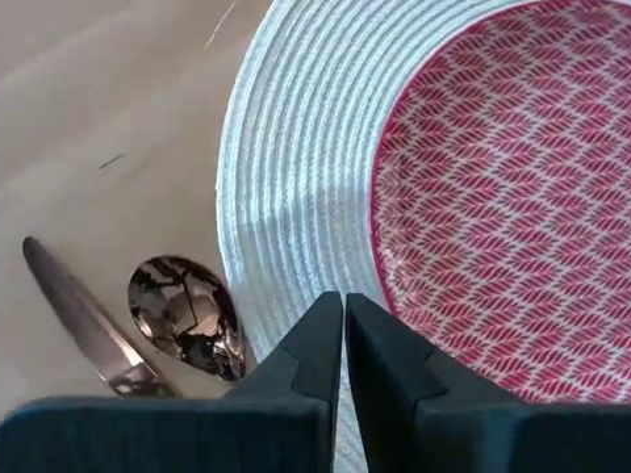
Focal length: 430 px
What's the additional depth of the spot at pixel 565,191 compared with the gold spoon at 189,315? Use cm. Just the number.

3.2

how far is the gold spoon at 189,315 from the spot at pixel 551,117 in real life
Use cm. Just the number.

19.8

Estimate the real-world distance between the spot at pixel 208,24 and the spot at pixel 425,250. Use cm. Just the number.

15.0

